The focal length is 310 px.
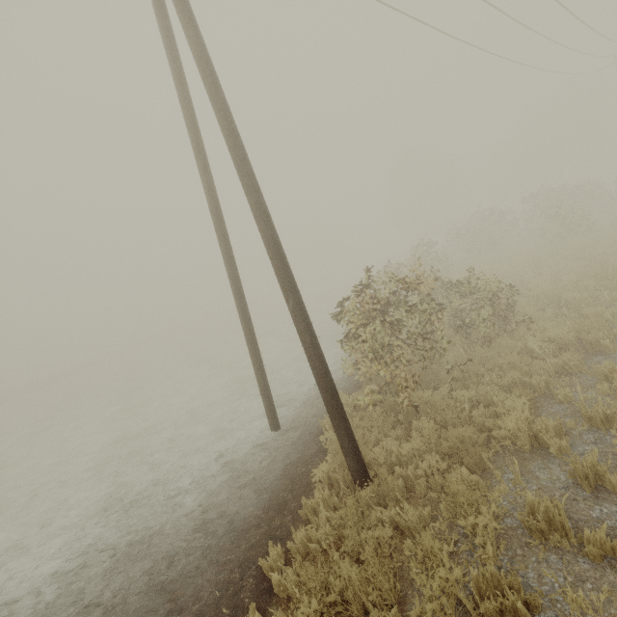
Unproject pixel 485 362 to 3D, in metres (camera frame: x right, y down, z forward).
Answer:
(4.16, 1.28, 7.25)

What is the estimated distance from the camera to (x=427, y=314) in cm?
689

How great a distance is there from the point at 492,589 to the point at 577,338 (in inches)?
272

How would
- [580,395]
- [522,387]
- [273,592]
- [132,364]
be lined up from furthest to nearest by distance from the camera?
[132,364] > [522,387] > [580,395] > [273,592]

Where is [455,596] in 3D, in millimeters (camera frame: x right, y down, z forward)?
(1418, 2775, 2975)

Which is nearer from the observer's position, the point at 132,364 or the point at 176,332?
the point at 132,364

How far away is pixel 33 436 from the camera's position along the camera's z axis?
1852 cm

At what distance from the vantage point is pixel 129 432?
13.0 meters

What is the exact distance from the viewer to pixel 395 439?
19.6 feet

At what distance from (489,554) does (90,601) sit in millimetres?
6077

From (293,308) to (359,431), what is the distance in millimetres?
2804

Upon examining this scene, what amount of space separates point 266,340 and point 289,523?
18.3 m

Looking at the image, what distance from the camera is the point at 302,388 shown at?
10.9 meters

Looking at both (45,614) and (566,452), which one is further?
(45,614)

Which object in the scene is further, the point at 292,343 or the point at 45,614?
the point at 292,343

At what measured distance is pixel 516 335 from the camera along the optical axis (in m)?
8.22

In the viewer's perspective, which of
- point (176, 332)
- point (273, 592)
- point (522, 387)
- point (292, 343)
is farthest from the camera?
point (176, 332)

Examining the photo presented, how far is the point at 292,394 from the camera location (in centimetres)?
1058

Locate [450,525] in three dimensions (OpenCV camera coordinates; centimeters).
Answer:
(183, 280, 398)

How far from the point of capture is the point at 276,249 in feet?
15.4

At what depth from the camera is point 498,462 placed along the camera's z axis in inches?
185
